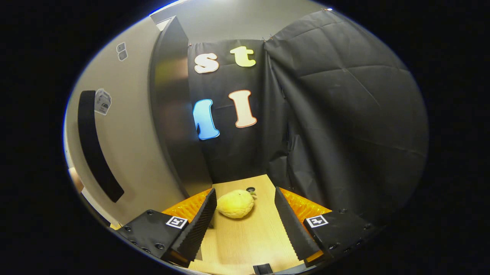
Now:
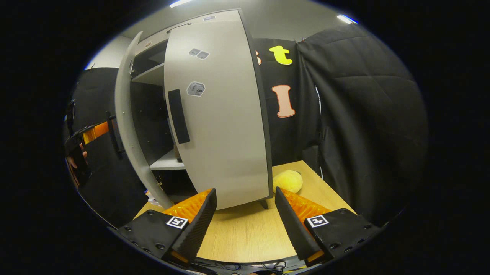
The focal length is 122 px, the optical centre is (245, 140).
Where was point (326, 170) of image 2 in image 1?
[296, 184]
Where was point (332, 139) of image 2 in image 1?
[302, 150]
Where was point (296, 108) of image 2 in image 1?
[258, 116]
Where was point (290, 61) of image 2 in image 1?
[253, 62]
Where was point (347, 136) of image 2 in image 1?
[317, 147]
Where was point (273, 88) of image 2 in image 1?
[230, 95]
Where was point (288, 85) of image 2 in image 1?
[248, 90]
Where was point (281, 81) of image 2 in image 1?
[240, 86]
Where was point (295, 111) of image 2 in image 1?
[257, 119]
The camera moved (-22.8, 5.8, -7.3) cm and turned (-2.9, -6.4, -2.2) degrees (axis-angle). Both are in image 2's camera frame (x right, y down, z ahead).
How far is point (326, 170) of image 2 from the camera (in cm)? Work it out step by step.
Match in image 1: (296, 184)
Lens distortion: too large to triangulate
Depth ≈ 82.6 cm
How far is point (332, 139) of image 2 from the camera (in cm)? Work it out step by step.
Match in image 1: (302, 150)
Lens distortion: too large to triangulate
Depth ≈ 79.9 cm
